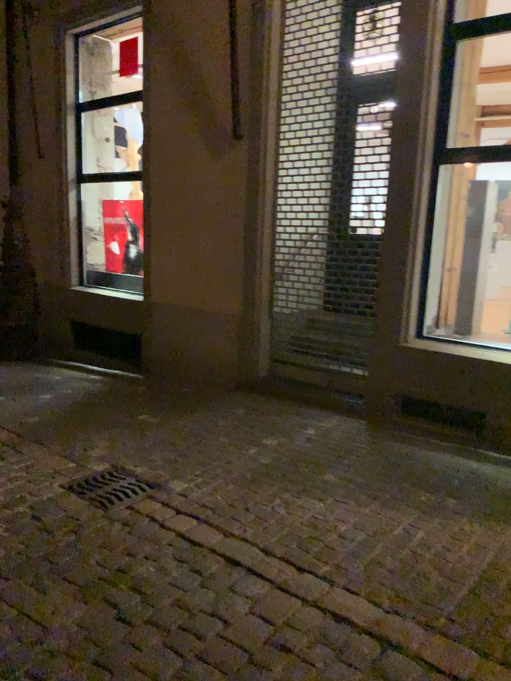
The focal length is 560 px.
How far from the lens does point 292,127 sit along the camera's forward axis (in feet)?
16.1

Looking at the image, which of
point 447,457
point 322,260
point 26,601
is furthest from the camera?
point 322,260

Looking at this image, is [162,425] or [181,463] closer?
[181,463]

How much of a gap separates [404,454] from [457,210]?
182 centimetres

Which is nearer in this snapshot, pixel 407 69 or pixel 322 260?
pixel 407 69

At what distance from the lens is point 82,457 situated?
3799 millimetres

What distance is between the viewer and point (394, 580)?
2.39m

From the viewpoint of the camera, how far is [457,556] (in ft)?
8.41

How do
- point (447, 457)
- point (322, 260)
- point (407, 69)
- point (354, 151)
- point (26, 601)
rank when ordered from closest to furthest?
point (26, 601) → point (447, 457) → point (407, 69) → point (354, 151) → point (322, 260)

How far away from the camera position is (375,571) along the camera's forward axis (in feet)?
8.04

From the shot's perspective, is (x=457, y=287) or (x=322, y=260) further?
(x=322, y=260)

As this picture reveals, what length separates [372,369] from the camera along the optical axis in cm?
441

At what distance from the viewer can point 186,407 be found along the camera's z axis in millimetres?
4785

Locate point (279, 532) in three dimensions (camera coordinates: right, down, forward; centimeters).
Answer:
(12, 99, 280)

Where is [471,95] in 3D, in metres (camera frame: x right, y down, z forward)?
(1.51, -1.66, 3.94)

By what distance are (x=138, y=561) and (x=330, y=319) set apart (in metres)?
2.87

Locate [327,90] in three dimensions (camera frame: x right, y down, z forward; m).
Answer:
(0.60, -2.01, 4.66)

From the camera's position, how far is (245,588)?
237cm

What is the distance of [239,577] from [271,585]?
0.49ft

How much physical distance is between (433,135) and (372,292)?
1.25 m

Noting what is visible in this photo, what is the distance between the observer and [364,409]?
459 centimetres

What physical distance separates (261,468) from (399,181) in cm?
230

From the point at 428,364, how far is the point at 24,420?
126 inches
